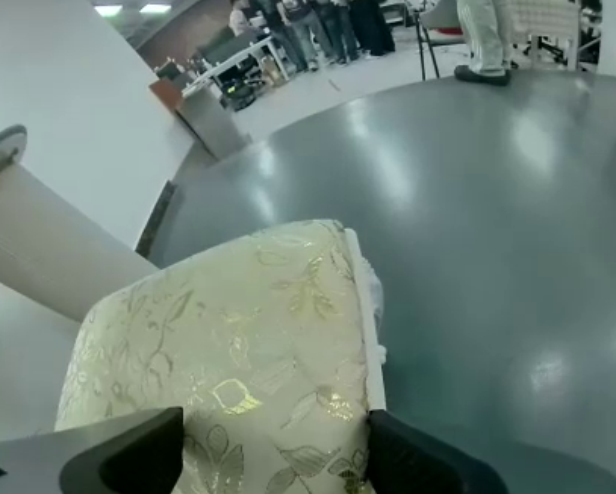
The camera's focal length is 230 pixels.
How far does the surface at (x=259, y=318) lie from the point of view of this shot in inches? Digits only.
3.9
In this picture, how far from the camera is the surface at (x=191, y=161) in inches? Digits only.
68.1
Is it the surface at (x=454, y=422) or the surface at (x=146, y=221) that's closer to the camera?
surface at (x=454, y=422)
How far from the camera would you say the surface at (x=159, y=234) is in inches? Digits only.
48.9
I'm trying to tell which is farther from the camera, the surface at (x=454, y=361) or the surface at (x=209, y=106).
surface at (x=209, y=106)
Taking depth into account, what's the distance between the surface at (x=259, y=318) and the surface at (x=454, y=361) in inches? Digits only.
18.6
